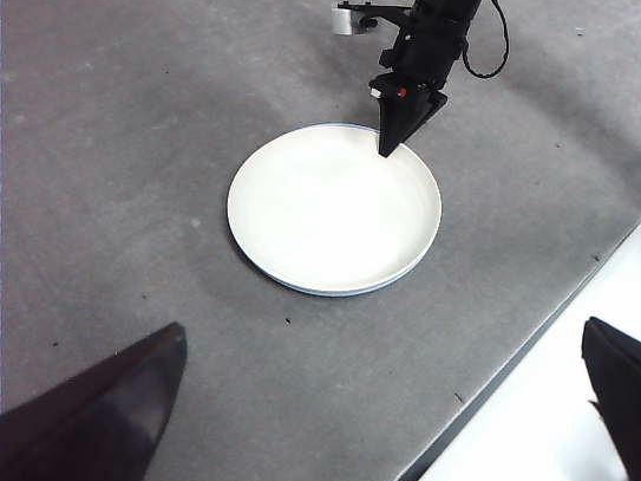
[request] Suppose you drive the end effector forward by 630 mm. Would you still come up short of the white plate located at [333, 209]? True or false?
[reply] False.
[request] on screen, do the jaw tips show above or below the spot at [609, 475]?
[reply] Above.
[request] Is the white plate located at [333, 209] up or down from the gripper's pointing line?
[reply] Down.
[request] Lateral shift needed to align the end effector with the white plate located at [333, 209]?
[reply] 55 mm to the left.
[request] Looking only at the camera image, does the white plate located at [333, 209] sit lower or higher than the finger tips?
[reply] Higher.
